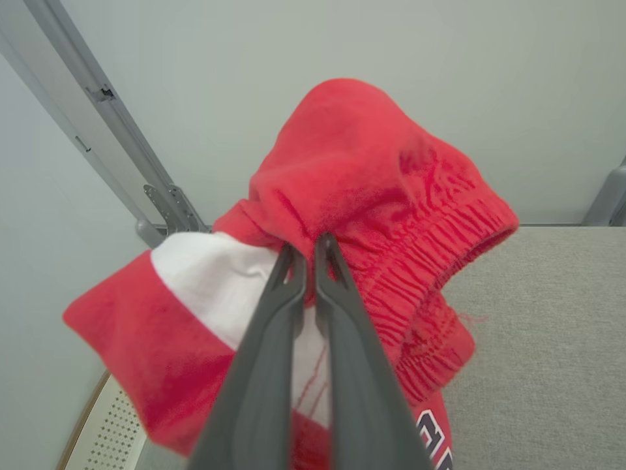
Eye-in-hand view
| range to the spot at <621, 406> | 25 centimeters |
| range to the spot at <520, 43> | 47 centimeters |
| range to the spot at <12, 243> | 45 centimeters |
